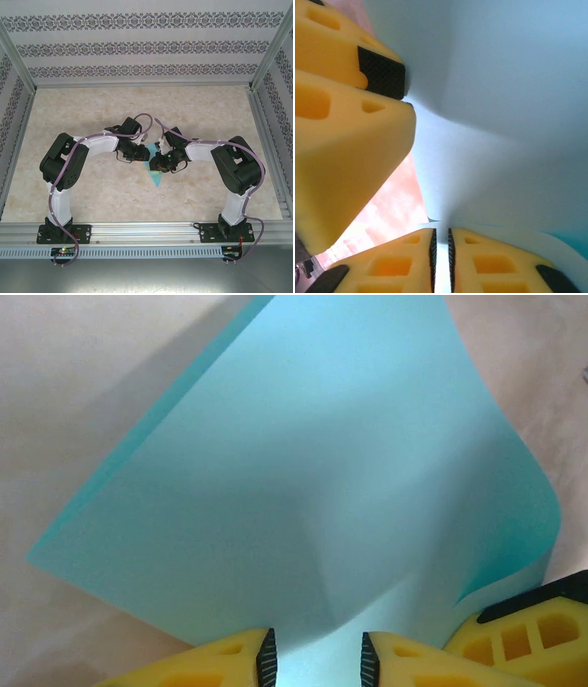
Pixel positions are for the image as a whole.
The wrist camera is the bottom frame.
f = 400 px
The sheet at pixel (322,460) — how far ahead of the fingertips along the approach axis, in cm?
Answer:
Along where the gripper points, the separation between its tips and the sheet at pixel (322,460) is 1.6 centimetres.
